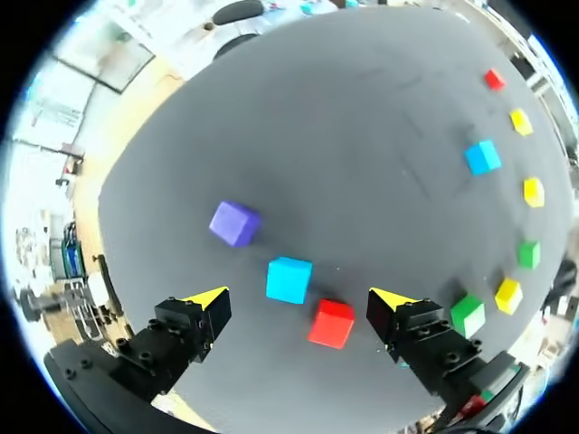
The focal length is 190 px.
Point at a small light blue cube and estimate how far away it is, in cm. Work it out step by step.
Pixel: (288, 275)
Edges: (267, 275), (308, 284)
Apparent size = √((308 - 267)² + (284 - 275)²) = 42 px
True size ≈ 3.1 cm
Depth = focal length × true size / apparent size = 190 × 3.1 / 42 = 14.0 cm
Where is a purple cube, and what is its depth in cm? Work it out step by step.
Pixel: (233, 223)
Edges: (225, 242), (242, 207)
Apparent size = √((242 - 225)² + (242 - 207)²) = 39 px
True size ≈ 3.2 cm
Depth = focal length × true size / apparent size = 190 × 3.2 / 39 = 15.6 cm
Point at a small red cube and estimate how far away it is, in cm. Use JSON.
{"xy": [335, 318], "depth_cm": 13.2}
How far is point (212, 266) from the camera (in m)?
0.18
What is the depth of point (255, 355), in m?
0.17
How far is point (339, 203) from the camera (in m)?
0.16
